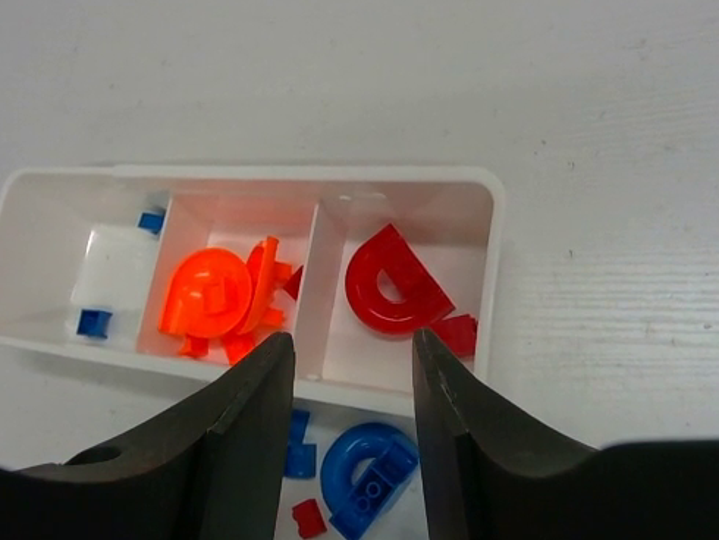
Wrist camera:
> closest to cam between pixel column 392, row 528 and pixel column 121, row 187?
pixel column 392, row 528
> closest to cam between pixel column 197, row 416 and pixel column 592, row 128?
pixel column 197, row 416
> closest to cam between pixel column 435, row 232 and pixel column 28, row 103?
pixel column 435, row 232
> Camera distance of pixel column 558, row 147? (Unit: cm) A rough figure will do. Say it as you would aloud.
twenty-eight centimetres
> Compute the norm of the vector from pixel column 558, row 147 to pixel column 28, row 103. (Unit: cm) A rough figure will do. Say it as you would aloud.
thirty-nine centimetres
